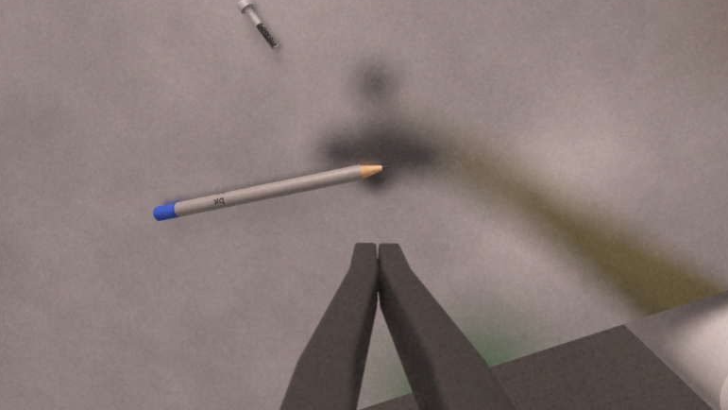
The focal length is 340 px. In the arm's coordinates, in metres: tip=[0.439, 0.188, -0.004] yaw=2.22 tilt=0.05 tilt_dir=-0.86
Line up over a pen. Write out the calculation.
Pen: pixel (265, 191)
Spot straight below the gripper: (375, 208)
Error right in the image ~ -0.065 m
Error up in the image ~ 0.013 m
Image right, in the arm's axes = (cos(yaw), sin(yaw)) = (cos(2.22), sin(2.22)) = (-0.605, 0.797)
Image up, in the arm's axes = (-sin(yaw), cos(yaw)) = (-0.797, -0.605)
Move = error right * image right + error up * image up = -0.065 * (-0.605, 0.797) + 0.013 * (-0.797, -0.605) = (0.029, -0.060) m
Goal = tip + move = (0.439, 0.188) + (0.029, -0.060) = (0.468, 0.128) m
Length of the move = sqrt(0.029**2 + (-0.060)**2) = 0.067 m
Lined up before moving (within 0.02 m)? 0.067 >= 0.02, so no
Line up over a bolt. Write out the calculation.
Bolt: pixel (247, 9)
Spot straight below the gripper: (375, 208)
Error right in the image ~ -0.070 m
Error up in the image ~ 0.108 m
Image right, in the arm's axes = (cos(yaw), sin(yaw)) = (cos(2.22), sin(2.22)) = (-0.605, 0.797)
Image up, in the arm's axes = (-sin(yaw), cos(yaw)) = (-0.797, -0.605)
Move = error right * image right + error up * image up = -0.070 * (-0.605, 0.797) + 0.108 * (-0.797, -0.605) = (-0.044, -0.121) m
Goal = tip + move = (0.439, 0.188) + (-0.044, -0.121) = (0.395, 0.067) m
Length of the move = sqrt((-0.044)**2 + (-0.121)**2) = 0.129 m
Lined up before moving (within 0.02 m)? 0.129 >= 0.02, so no
